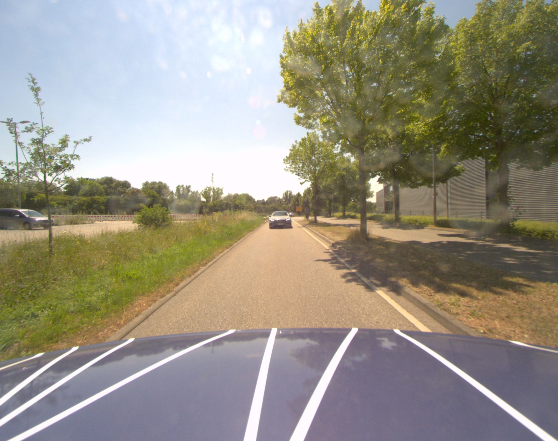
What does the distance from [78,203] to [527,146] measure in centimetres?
9262

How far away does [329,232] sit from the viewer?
13237 millimetres

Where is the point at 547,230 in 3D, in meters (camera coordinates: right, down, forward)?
(13.15, 0.45, 11.92)

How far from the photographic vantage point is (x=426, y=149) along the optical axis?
632 inches

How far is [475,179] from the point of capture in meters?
25.8

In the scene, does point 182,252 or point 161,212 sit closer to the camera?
point 182,252

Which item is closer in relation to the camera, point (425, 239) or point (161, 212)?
point (425, 239)

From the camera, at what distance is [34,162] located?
6.11 meters

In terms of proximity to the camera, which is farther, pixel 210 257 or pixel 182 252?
pixel 182 252

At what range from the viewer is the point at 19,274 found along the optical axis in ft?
14.1

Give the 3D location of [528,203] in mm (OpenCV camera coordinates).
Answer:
(21146, -1463, 20505)

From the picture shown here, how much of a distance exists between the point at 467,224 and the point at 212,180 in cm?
2001

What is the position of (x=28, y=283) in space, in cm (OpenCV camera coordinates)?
(-456, 114, 429)

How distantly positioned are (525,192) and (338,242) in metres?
22.0

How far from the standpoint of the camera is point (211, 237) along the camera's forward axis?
12.9 metres

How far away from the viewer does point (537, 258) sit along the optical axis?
645 cm

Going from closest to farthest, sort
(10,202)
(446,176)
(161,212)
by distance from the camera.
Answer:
(161,212), (446,176), (10,202)

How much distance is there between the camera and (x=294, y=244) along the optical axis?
1031cm

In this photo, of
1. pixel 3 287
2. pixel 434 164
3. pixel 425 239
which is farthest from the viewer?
pixel 434 164

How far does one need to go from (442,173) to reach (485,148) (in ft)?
21.6

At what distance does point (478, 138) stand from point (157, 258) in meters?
14.5

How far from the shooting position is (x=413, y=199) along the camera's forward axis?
47.4 m

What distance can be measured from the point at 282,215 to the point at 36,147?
1612cm
